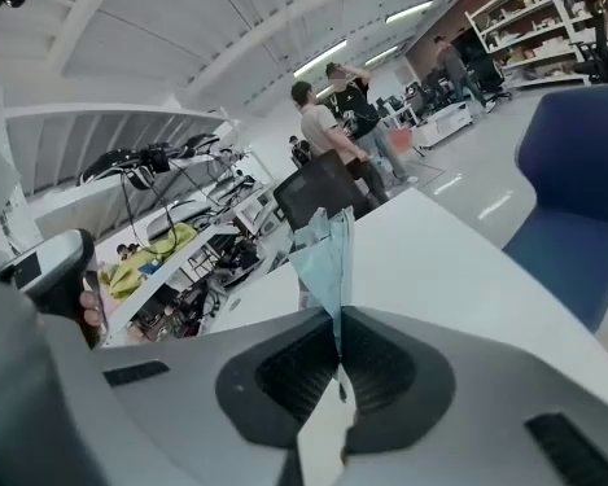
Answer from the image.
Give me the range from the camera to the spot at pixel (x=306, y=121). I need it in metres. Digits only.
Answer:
1.44
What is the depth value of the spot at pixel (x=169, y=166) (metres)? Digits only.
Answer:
0.82
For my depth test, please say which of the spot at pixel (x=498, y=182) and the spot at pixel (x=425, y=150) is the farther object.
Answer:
spot at pixel (x=425, y=150)
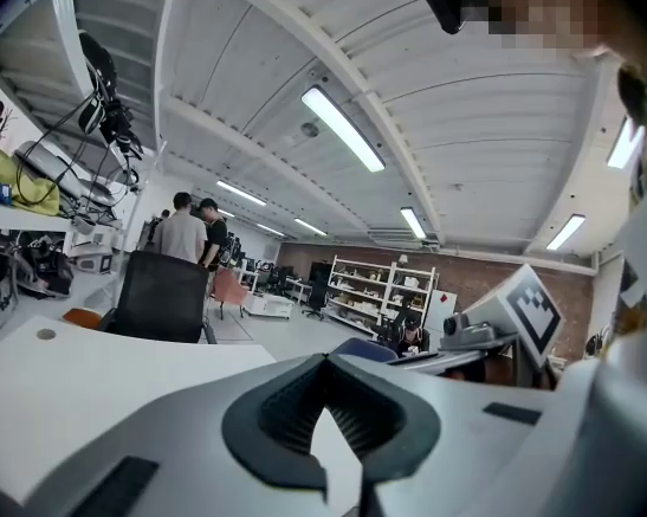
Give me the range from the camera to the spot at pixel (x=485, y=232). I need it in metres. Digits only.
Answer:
2.95
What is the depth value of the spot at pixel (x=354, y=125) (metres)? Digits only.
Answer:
1.49
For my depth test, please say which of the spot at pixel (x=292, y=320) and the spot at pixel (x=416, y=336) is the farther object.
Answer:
spot at pixel (x=292, y=320)
